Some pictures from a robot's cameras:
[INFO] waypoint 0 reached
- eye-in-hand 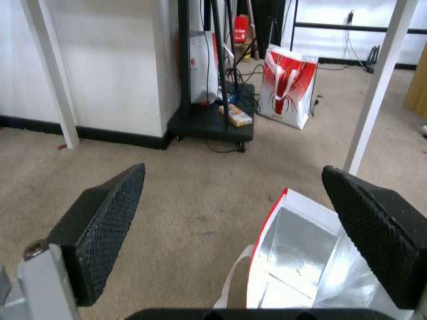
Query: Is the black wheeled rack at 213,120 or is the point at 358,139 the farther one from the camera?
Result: the black wheeled rack at 213,120
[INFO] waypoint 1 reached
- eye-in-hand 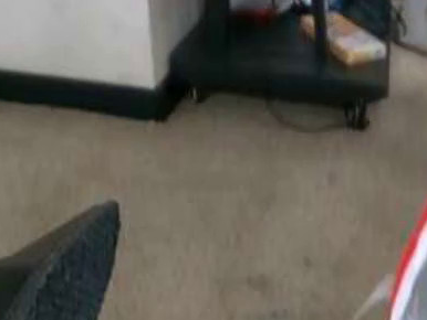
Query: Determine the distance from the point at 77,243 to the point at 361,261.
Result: approx. 0.640 m
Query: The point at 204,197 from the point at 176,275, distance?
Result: approx. 0.152 m
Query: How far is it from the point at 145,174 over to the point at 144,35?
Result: approx. 0.200 m
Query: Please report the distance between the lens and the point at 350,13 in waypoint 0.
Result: approx. 2.368 m
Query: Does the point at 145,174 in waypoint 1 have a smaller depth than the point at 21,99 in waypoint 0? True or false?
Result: true
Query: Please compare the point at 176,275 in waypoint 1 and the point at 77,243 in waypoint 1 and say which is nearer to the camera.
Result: the point at 77,243 in waypoint 1
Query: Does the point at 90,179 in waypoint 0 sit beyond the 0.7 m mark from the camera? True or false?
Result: true
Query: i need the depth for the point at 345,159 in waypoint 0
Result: approx. 1.023 m
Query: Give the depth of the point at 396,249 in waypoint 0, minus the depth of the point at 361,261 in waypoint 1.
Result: -0.622 m
